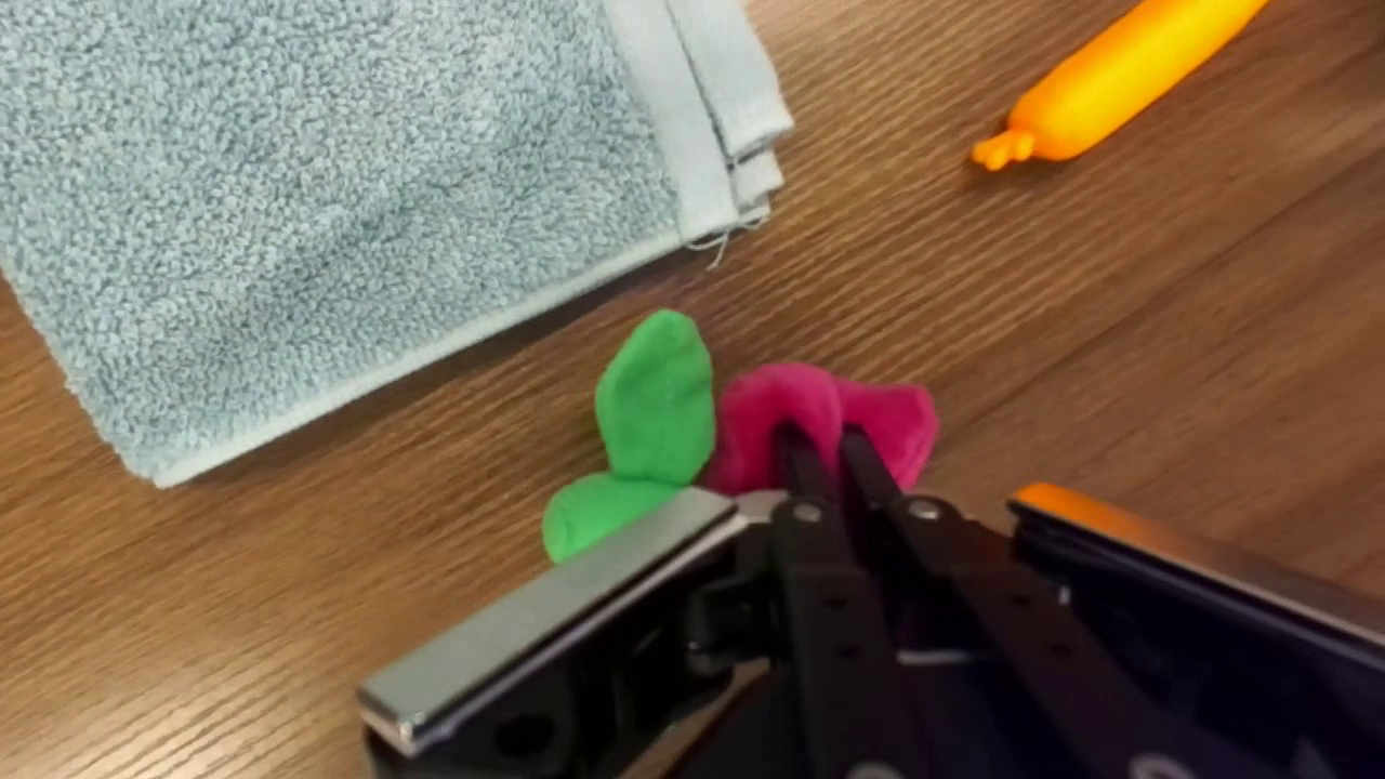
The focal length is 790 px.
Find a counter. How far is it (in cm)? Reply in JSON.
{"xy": [1103, 324], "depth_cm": 21.1}
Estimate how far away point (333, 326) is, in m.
0.176
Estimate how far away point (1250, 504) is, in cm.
22.2
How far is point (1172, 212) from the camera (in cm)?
20.8
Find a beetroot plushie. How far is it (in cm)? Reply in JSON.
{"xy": [747, 426], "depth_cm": 17.1}
